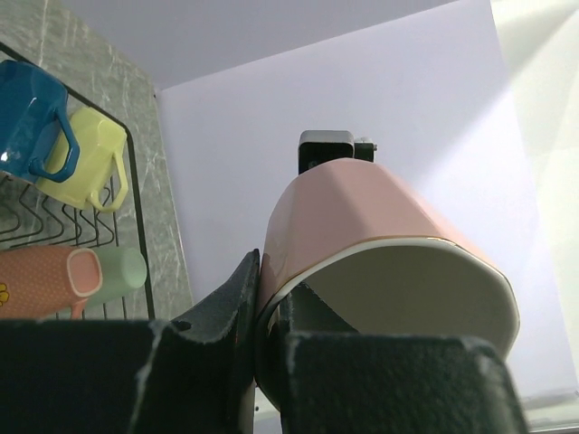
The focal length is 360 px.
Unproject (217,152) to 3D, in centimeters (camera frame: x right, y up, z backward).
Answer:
(-18.8, 17.9, -94.4)

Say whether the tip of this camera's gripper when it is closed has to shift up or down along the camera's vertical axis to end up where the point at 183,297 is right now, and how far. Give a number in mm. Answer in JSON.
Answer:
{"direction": "down", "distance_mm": 166}

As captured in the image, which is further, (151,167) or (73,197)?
(151,167)

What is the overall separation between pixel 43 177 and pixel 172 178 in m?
0.61

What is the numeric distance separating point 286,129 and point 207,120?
21.9 cm

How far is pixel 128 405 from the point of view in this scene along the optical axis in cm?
2.9

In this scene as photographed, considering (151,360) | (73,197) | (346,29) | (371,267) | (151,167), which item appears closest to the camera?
(151,360)

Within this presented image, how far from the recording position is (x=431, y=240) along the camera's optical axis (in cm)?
9.4

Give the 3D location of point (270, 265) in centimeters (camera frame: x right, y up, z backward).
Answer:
(-0.6, -1.5, -11.9)

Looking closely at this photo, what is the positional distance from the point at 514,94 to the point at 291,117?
1.754 feet

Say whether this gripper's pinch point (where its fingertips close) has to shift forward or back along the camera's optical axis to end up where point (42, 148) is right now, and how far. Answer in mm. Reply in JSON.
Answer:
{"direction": "forward", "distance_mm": 210}

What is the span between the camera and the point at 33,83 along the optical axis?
0.35 metres

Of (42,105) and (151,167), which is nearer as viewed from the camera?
(42,105)

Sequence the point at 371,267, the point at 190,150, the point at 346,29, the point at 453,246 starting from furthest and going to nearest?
the point at 190,150
the point at 346,29
the point at 371,267
the point at 453,246

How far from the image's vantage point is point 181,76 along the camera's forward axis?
935 mm

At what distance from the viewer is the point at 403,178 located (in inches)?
33.87

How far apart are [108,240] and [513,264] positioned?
2.823 feet

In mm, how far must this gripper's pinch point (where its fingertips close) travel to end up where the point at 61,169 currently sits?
304

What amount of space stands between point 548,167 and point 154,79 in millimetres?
995

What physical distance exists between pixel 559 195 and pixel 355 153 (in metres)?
0.79

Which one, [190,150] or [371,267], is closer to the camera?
[371,267]

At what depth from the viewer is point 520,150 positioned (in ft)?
2.69

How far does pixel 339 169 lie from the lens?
15.1 cm

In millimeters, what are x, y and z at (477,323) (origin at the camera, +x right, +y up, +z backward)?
(68, -37, -126)

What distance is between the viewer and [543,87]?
0.82 meters

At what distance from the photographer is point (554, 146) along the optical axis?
81.6cm

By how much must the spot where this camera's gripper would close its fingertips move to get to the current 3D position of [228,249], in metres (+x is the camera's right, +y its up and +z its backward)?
(-0.150, -0.060, -0.776)
